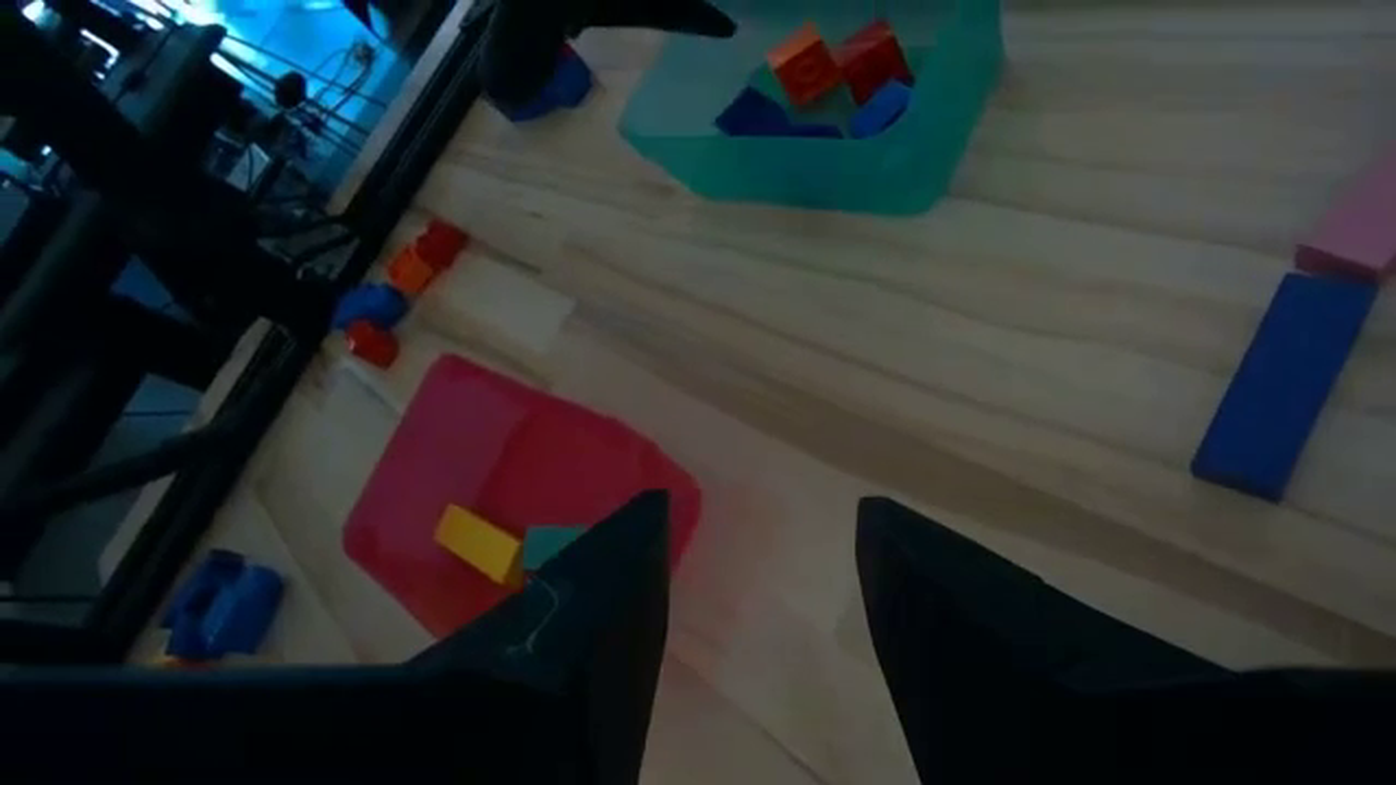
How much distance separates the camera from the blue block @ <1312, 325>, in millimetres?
about 235 millimetres
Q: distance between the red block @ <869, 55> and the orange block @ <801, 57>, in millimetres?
about 46 millimetres
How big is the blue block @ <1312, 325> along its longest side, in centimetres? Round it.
about 8 centimetres
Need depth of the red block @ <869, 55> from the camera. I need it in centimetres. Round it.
about 37 centimetres
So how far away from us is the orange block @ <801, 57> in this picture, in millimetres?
about 401 millimetres
